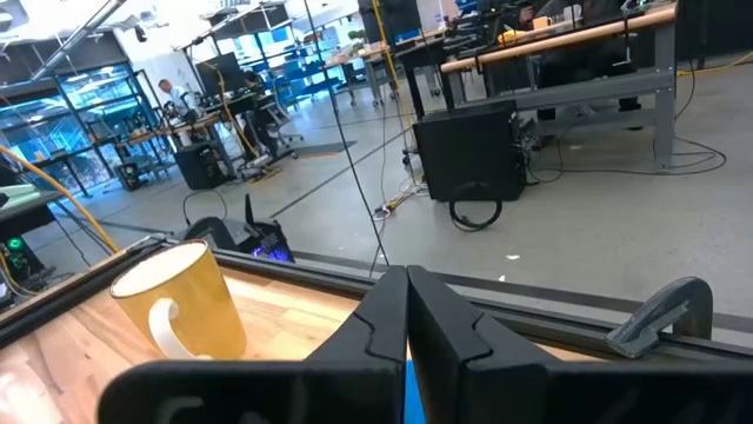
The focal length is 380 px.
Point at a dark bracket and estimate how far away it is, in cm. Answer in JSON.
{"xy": [678, 307], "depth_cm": 27.2}
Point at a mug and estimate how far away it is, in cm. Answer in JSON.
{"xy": [171, 293], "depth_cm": 34.3}
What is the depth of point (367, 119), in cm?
528.9
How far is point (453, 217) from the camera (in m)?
2.31
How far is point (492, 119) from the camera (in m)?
2.21
